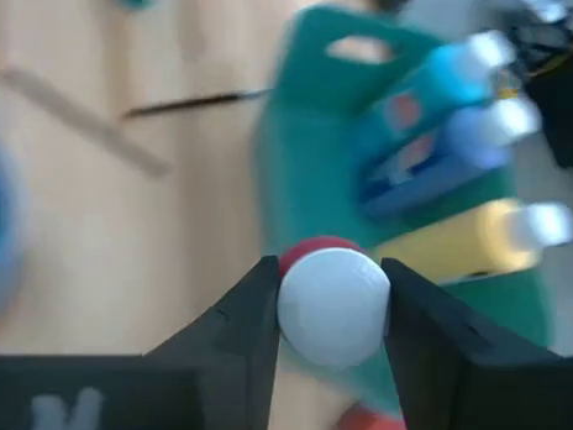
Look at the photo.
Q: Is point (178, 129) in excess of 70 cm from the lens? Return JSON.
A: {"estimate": false}
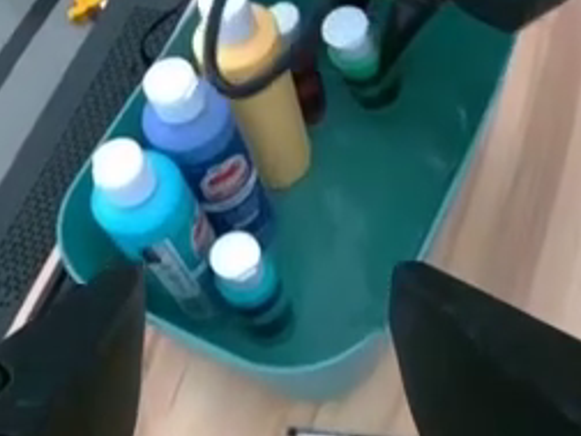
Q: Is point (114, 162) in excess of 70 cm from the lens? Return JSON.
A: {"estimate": false}
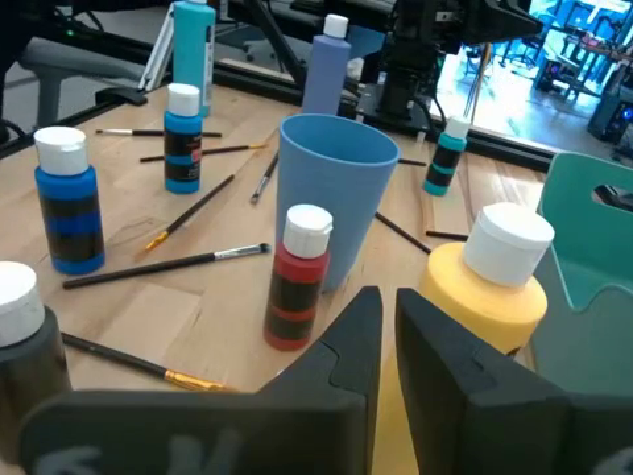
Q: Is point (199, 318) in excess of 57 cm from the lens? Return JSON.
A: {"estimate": false}
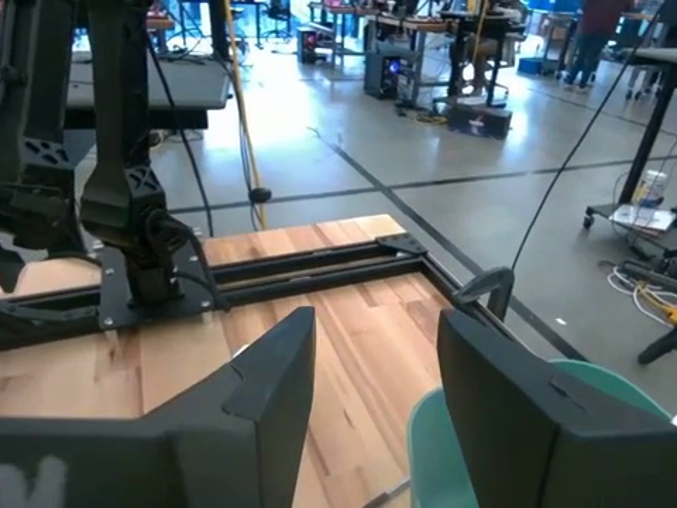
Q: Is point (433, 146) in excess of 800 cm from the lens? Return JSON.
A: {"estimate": false}
